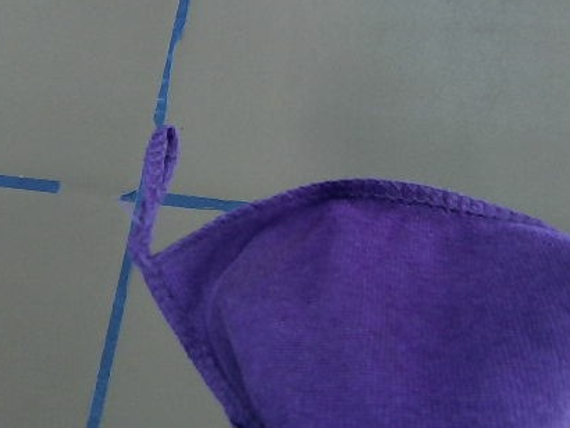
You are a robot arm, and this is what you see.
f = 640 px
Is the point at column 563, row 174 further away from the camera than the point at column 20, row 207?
no

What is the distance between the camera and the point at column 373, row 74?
48 cm

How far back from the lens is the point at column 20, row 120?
54 cm

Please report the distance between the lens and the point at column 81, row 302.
50 cm

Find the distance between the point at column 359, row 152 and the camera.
47 cm

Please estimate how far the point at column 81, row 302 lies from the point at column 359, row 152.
24 cm

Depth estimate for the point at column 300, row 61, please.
49 cm

